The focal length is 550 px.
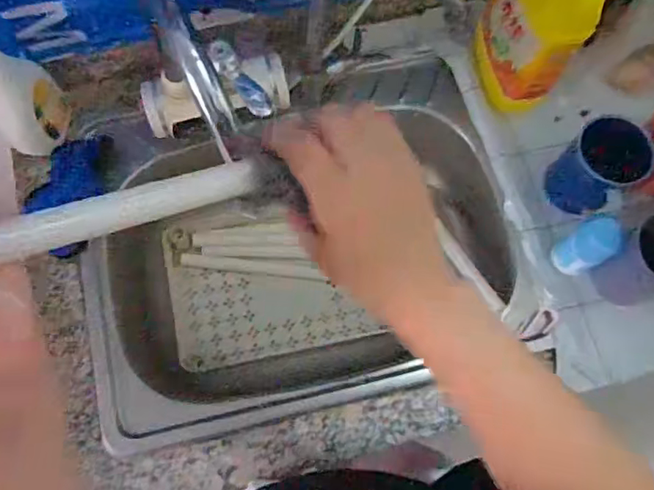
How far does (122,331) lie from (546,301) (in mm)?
488

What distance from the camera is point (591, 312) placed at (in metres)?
0.651

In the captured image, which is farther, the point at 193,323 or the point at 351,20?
the point at 193,323

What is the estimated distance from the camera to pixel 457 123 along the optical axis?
0.703 m

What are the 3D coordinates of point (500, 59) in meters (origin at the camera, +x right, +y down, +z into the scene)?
(0.204, -0.218, 0.656)

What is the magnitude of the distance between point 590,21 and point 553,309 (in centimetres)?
30.4

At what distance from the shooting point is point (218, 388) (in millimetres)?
625

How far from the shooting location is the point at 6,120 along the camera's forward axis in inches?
25.49

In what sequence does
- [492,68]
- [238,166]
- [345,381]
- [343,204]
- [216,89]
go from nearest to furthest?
[238,166] < [216,89] < [345,381] < [492,68] < [343,204]

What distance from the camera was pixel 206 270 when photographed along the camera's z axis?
783 mm

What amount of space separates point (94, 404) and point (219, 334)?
7.87 inches

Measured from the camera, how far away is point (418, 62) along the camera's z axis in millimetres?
736

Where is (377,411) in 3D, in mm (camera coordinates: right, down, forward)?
(55, 180, 602)

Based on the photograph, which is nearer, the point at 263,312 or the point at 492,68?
the point at 492,68

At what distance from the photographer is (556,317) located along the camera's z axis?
62.7cm

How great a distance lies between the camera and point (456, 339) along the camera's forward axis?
2.268 ft

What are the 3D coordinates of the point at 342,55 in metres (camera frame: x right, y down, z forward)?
(0.019, -0.234, 0.685)

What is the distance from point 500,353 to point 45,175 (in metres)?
0.596

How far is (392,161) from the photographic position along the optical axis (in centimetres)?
72.4

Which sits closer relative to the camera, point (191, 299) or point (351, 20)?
point (351, 20)

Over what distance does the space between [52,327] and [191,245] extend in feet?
0.703

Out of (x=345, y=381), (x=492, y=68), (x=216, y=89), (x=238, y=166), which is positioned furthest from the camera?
(x=492, y=68)

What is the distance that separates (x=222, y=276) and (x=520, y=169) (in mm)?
421
